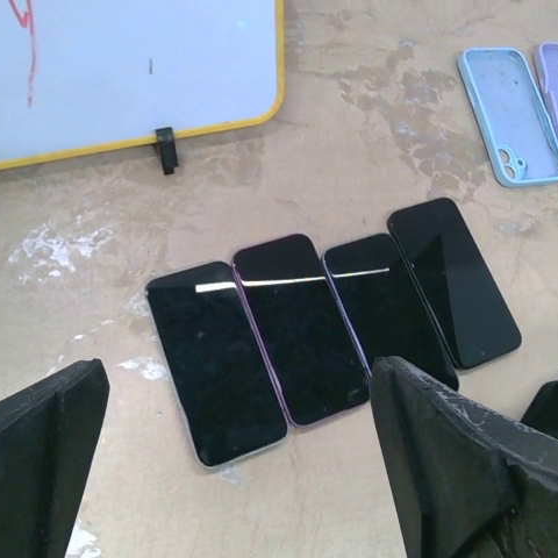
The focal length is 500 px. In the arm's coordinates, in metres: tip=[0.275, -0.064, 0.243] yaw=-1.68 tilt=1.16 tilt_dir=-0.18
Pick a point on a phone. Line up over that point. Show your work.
Phone: pixel (298, 322)
Where the gripper would land: (202, 416)
Offset right in the image ≈ 0.072 m
Offset up in the image ≈ 0.072 m
Image right, in the arm's axes = (cos(yaw), sin(yaw)) = (cos(-1.68), sin(-1.68)) = (-0.109, -0.994)
Image up, in the arm's axes = (-sin(yaw), cos(yaw)) = (0.994, -0.109)
Move = offset right * image right + offset up * image up = 0.072 * (-0.109, -0.994) + 0.072 * (0.994, -0.109) = (0.064, -0.079) m
Goal = tip + move = (0.275, -0.064) + (0.064, -0.079) = (0.339, -0.143) m
Distance to move = sqrt(0.064^2 + (-0.079)^2) = 0.102 m
Lined up to begin with (within 0.02 m)? 0.102 >= 0.02, so no
